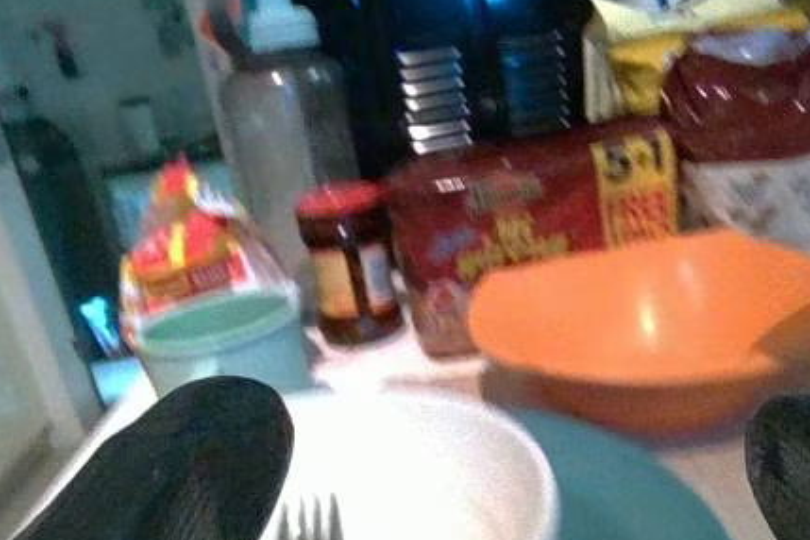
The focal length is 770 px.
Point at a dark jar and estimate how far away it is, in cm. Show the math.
Position in the image: (344, 214)
Endpoints: (335, 184), (367, 341)
Apparent size = √((367 − 335)² + (341 − 184)²) = 160 px
Real size ≈ 10.8 cm
Depth = focal length × real size ÷ apparent size = 770 × 10.8 ÷ 160 = 52.0 cm
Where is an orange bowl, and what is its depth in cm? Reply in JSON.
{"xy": [663, 337], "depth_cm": 42.8}
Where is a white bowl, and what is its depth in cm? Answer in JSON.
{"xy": [444, 488], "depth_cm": 25.6}
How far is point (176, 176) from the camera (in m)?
0.47
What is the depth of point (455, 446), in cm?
26.1
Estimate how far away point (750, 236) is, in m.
0.42
